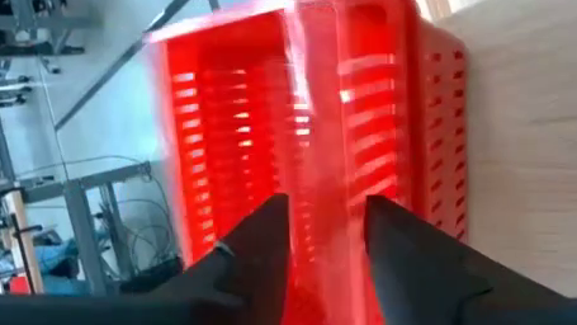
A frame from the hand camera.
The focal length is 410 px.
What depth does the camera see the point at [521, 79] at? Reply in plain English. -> About 5.8 in from the camera.
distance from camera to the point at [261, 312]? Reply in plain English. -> 2.5 in.
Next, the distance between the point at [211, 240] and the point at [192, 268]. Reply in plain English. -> Close to 5.1 in.
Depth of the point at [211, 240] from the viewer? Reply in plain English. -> That's 7.6 in.
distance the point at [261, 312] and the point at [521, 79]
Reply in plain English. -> Close to 5.3 in.
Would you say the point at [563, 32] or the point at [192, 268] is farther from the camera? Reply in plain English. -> Probably the point at [563, 32].
